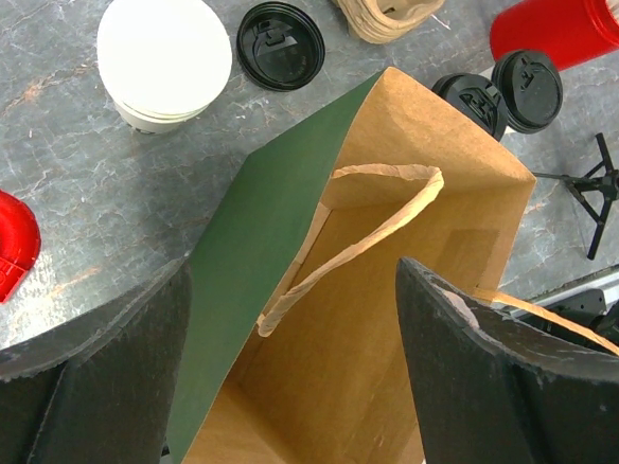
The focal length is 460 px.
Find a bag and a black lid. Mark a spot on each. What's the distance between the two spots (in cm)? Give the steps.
Bag: at (335, 207), depth ≈ 47.5 cm
Black lid: at (279, 35), depth ≈ 47.8 cm
Difference in the image plane ≈ 18.9 cm
Depth difference = 47.8 - 47.5 = 0.3 cm
Distance = √(difference in the image plane² + depth difference²) = √(18.9² + 0.3²) = 18.9 cm
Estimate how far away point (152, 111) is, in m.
0.306
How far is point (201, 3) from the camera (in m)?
0.319
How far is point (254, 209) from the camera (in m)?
0.314
